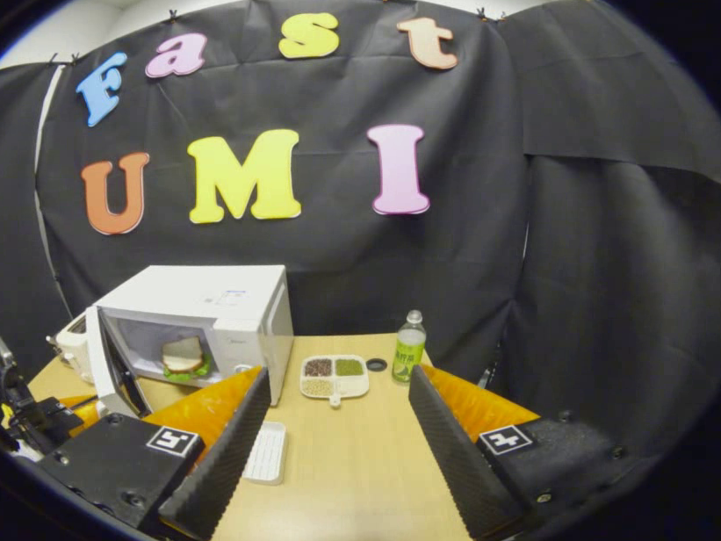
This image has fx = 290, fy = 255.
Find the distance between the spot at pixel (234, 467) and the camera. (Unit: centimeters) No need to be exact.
It's 7 centimeters away.
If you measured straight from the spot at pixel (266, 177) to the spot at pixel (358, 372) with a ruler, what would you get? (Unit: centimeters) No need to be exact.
About 67 centimeters.
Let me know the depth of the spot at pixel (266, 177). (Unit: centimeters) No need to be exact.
Its depth is about 76 centimeters.
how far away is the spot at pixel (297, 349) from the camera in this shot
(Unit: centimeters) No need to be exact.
Roughly 76 centimeters from the viewpoint.
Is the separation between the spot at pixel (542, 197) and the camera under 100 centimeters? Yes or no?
Yes
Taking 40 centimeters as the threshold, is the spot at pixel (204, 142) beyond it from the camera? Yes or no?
Yes
